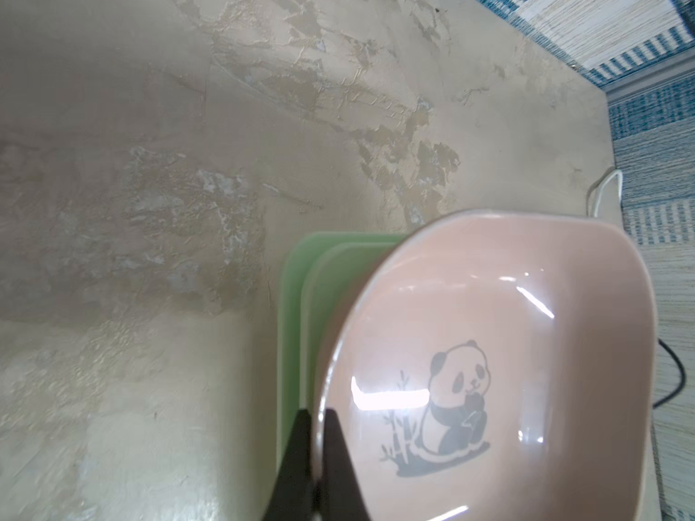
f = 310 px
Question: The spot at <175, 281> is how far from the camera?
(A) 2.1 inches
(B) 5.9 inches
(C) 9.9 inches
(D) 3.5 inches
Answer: B

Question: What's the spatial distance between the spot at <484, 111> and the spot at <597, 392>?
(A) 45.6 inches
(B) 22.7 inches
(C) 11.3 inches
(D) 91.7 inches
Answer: C

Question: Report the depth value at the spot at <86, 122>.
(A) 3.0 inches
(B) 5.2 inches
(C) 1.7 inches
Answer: B

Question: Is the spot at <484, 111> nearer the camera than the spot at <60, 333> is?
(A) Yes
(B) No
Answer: B

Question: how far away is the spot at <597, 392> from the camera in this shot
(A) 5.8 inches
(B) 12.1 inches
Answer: A

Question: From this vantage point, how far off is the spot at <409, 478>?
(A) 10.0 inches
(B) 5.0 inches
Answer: B

